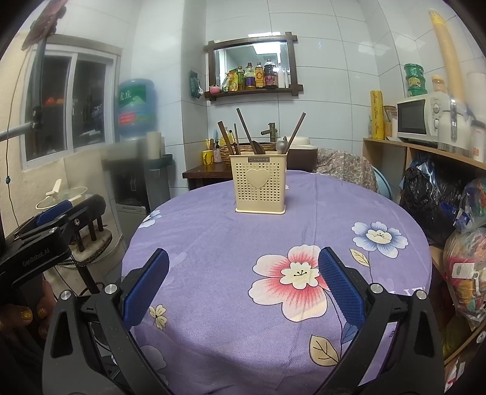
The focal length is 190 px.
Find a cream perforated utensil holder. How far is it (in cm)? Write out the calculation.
Location: (258, 176)
Edge pixels: (233, 182), (285, 182)
Size in the image = 285 - 233 = 52 px
True size ≈ 13.1 cm
Distance from the camera = focal length · true size / size in the image = 190 · 13.1 / 52 = 47.9 cm
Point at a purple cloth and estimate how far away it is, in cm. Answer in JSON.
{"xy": [230, 329], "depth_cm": 18.0}
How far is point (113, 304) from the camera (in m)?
0.053
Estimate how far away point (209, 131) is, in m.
1.500
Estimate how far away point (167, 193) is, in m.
1.264
